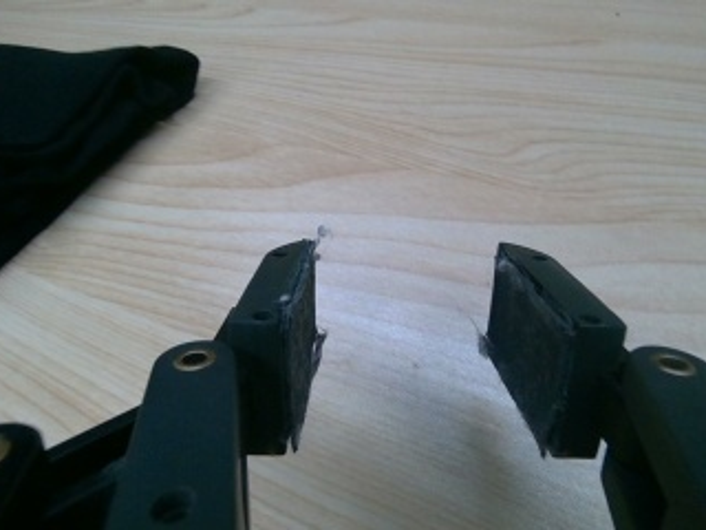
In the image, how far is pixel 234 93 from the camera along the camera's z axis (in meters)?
0.220

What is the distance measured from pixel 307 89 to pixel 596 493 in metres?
0.185

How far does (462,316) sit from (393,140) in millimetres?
81

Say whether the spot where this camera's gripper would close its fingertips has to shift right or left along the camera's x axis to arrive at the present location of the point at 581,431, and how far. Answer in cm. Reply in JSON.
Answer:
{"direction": "right", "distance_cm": 2.4}

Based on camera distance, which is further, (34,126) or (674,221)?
(34,126)

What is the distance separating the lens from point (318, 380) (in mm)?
133

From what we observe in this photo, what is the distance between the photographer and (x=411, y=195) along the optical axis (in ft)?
0.551

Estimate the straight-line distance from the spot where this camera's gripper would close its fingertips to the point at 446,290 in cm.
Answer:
3.5

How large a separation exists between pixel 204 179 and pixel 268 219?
38 millimetres

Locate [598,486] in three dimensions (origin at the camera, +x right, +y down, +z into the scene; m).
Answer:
(0.056, 0.051, 0.108)

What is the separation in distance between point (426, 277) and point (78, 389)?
0.360ft

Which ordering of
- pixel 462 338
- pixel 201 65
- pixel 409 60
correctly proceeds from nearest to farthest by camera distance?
pixel 462 338 < pixel 409 60 < pixel 201 65

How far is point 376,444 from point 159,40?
0.245 m

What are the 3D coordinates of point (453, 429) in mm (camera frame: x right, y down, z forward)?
(25, 41, 120)

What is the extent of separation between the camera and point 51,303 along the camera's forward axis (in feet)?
0.543

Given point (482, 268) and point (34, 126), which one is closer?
point (482, 268)

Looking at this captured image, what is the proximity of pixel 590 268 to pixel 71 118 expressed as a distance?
190mm

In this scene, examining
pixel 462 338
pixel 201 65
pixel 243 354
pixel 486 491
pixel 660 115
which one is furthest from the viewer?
pixel 201 65

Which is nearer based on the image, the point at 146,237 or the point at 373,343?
the point at 373,343

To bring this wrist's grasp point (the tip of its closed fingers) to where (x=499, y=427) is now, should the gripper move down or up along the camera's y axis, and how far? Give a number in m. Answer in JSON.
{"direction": "down", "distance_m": 0.034}

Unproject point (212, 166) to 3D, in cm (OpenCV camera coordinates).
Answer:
(-5.6, -3.9, 19.3)

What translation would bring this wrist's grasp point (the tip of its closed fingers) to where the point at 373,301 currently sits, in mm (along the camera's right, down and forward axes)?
(-5, 5, 33)

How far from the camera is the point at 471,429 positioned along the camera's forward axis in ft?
0.392

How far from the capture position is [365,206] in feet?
0.552

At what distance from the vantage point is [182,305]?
15.6 cm

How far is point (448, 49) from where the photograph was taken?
0.215 m

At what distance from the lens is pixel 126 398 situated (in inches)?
5.50
